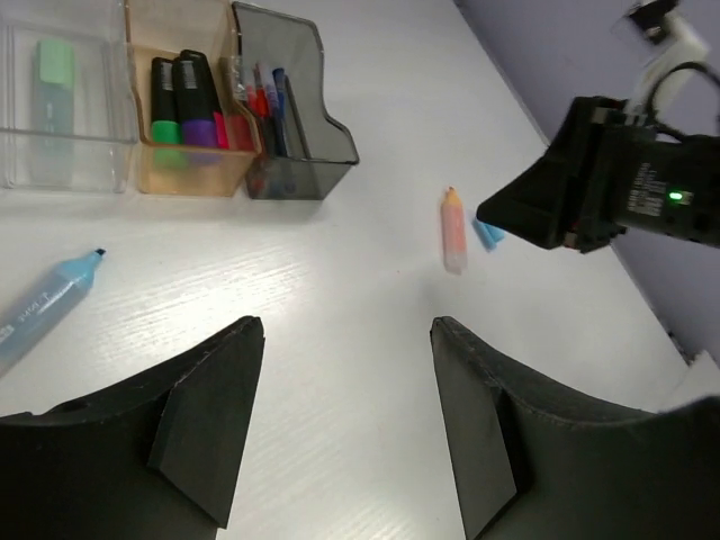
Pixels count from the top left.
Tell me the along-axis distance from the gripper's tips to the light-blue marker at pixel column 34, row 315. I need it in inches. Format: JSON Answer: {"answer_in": 2.4}
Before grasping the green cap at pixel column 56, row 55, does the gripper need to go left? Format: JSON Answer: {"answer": true}
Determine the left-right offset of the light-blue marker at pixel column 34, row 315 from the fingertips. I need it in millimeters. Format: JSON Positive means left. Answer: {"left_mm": 187}
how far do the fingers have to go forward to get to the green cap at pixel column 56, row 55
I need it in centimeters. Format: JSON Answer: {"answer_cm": 26.4}
